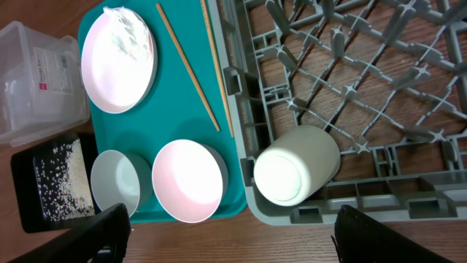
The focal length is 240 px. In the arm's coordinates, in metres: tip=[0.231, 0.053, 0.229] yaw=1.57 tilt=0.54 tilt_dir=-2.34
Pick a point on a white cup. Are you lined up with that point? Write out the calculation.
White cup: pixel (297, 164)
Where the gripper would land: (287, 163)
Offset right in the picture ≈ 0.008 m
Offset up in the picture ≈ 0.000 m
Picture right, in the arm's axes = (cos(yaw), sin(yaw)) = (cos(1.57), sin(1.57)) = (0.001, 1.000)
Picture up, in the arm's axes = (-sin(yaw), cos(yaw)) = (-1.000, 0.001)
Move = offset right × picture right + offset up × picture up = 0.008 × (0.001, 1.000) + 0.000 × (-1.000, 0.001) = (0.000, 0.008) m
Goal = tip + move = (0.231, 0.053) + (0.000, 0.008) = (0.231, 0.061) m
Length of the move = √(0.000² + 0.008²) = 0.008 m
Lined up (within 0.02 m)? 0.008 < 0.02, so yes
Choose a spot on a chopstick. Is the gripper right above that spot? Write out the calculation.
Chopstick: pixel (203, 97)
Where the gripper would land: (287, 163)
Offset right in the picture ≈ -0.152 m
Offset up in the picture ≈ 0.070 m
Picture right, in the arm's axes = (cos(yaw), sin(yaw)) = (cos(1.57), sin(1.57)) = (0.001, 1.000)
Picture up, in the arm's axes = (-sin(yaw), cos(yaw)) = (-1.000, 0.001)
Move = offset right × picture right + offset up × picture up = -0.152 × (0.001, 1.000) + 0.070 × (-1.000, 0.001) = (-0.070, -0.152) m
Goal = tip + move = (0.231, 0.053) + (-0.070, -0.152) = (0.161, -0.099) m
Length of the move = √((-0.070)² + (-0.152)²) = 0.167 m
Lined up (within 0.02 m)? 0.167 ≥ 0.02, so no
